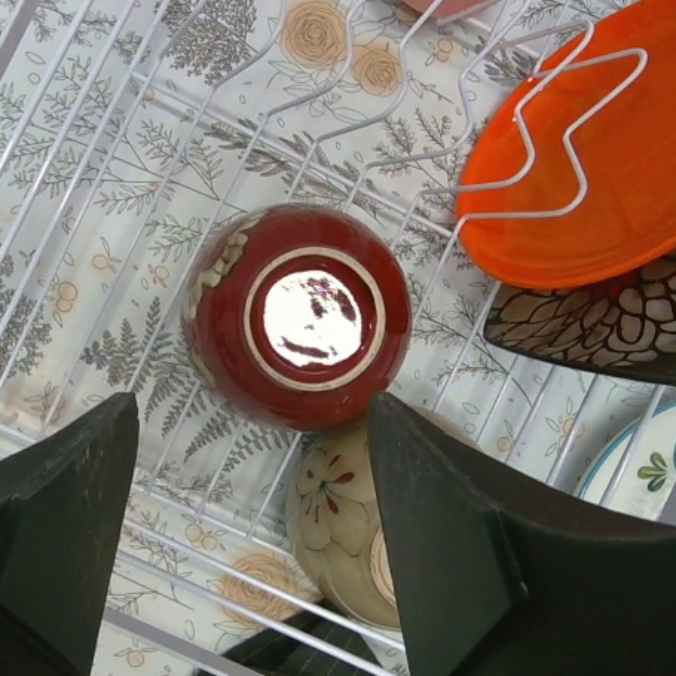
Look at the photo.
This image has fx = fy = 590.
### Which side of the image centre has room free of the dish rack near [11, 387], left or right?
right

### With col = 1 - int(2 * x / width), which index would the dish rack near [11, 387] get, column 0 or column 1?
column 1

